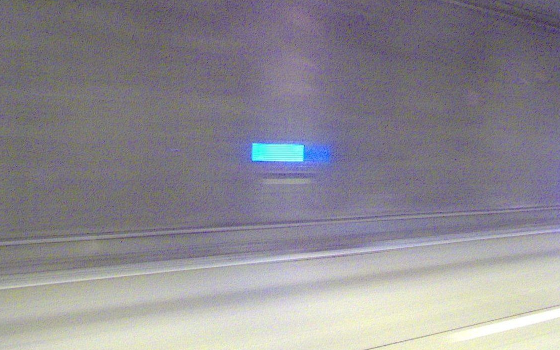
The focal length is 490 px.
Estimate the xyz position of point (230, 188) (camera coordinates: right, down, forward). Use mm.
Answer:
(-859, 218, 8715)

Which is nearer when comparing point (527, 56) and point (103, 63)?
point (103, 63)

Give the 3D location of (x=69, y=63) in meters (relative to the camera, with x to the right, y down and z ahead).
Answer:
(-3.06, -1.56, 7.35)

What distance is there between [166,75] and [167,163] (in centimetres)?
138

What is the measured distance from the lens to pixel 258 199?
898 centimetres

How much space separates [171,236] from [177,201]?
55 centimetres

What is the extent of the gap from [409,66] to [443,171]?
8.29 ft

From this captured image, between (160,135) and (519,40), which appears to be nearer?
(160,135)

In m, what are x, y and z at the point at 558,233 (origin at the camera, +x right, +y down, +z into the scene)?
(5.57, 1.13, 9.52)

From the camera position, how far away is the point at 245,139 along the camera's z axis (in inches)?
345

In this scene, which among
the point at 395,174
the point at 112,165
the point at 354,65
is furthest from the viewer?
the point at 395,174

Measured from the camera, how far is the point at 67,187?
7.53m

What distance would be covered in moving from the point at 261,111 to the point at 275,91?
0.45 m

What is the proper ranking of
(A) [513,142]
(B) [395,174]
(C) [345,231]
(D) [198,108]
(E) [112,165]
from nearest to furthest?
(E) [112,165] → (D) [198,108] → (C) [345,231] → (B) [395,174] → (A) [513,142]

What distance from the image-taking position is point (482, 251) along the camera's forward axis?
774 centimetres

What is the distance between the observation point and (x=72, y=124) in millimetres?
7462

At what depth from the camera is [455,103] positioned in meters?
11.2

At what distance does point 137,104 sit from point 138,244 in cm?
209

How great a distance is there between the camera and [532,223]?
36.3 feet

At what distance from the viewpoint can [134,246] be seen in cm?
760

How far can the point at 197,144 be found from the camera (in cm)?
835

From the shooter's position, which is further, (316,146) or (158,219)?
(316,146)

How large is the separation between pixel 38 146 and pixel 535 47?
467 inches
